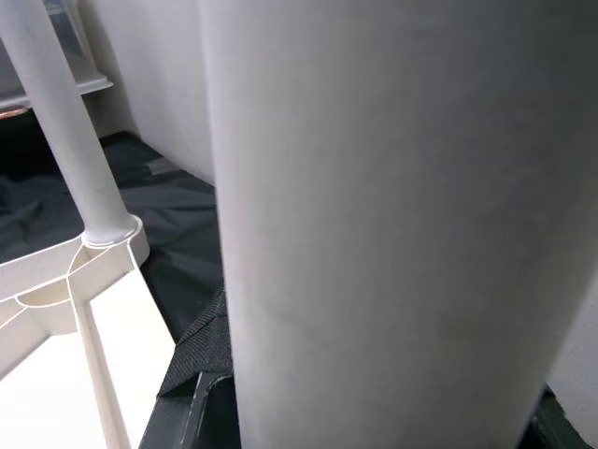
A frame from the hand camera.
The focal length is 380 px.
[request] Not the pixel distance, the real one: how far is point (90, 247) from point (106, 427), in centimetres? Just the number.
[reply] 17.6
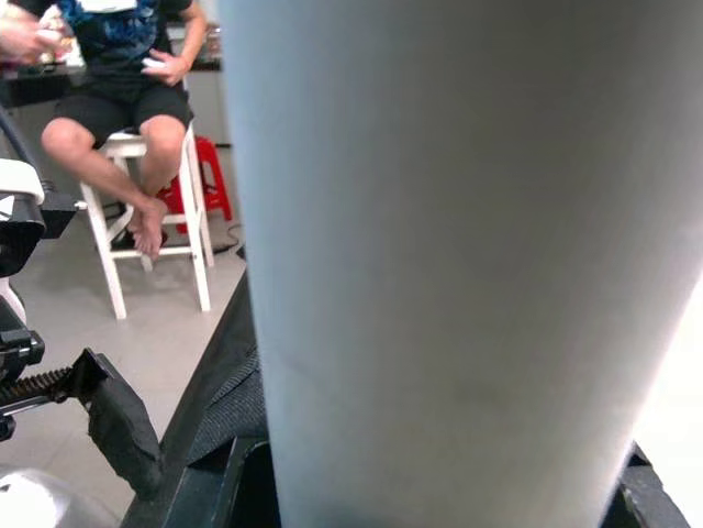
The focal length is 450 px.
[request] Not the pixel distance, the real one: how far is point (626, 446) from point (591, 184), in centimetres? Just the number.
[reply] 4.0
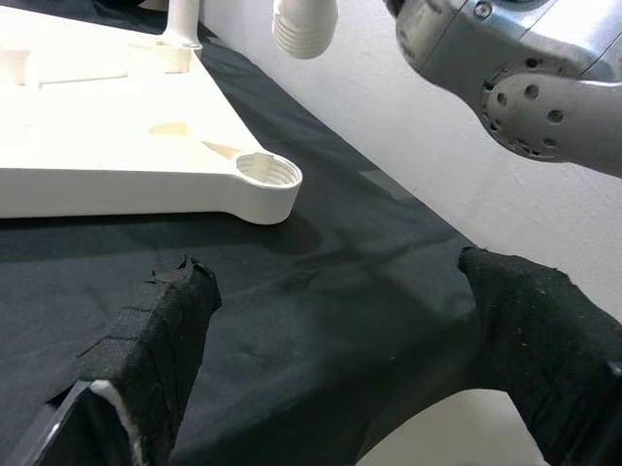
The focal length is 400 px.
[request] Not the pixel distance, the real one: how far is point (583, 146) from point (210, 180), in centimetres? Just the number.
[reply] 21.4
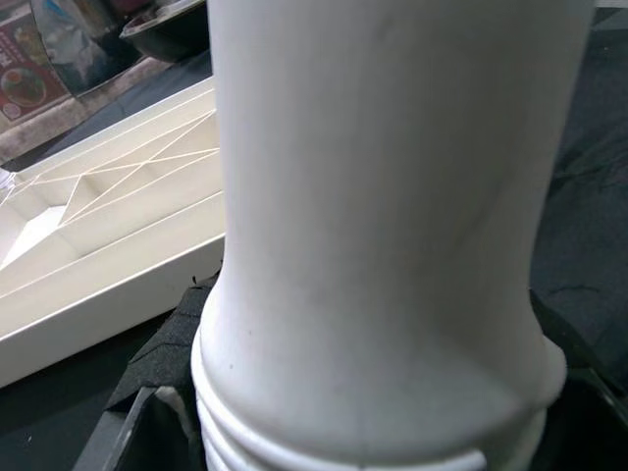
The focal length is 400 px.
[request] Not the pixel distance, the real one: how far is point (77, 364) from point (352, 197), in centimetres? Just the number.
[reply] 24.4
